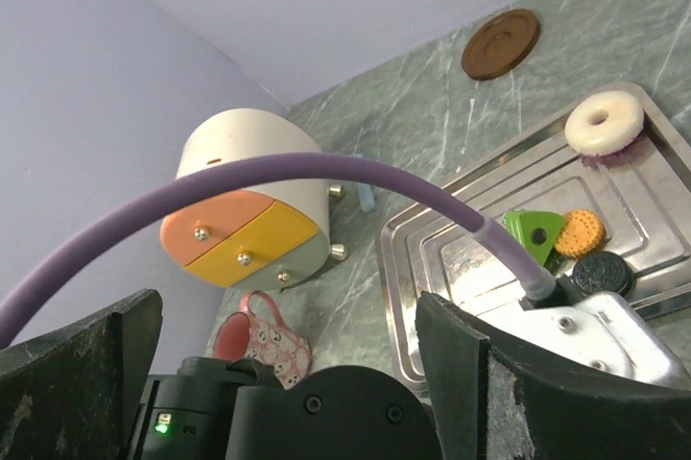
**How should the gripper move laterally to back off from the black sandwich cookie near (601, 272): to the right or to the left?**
left

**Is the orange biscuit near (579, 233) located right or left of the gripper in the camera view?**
right

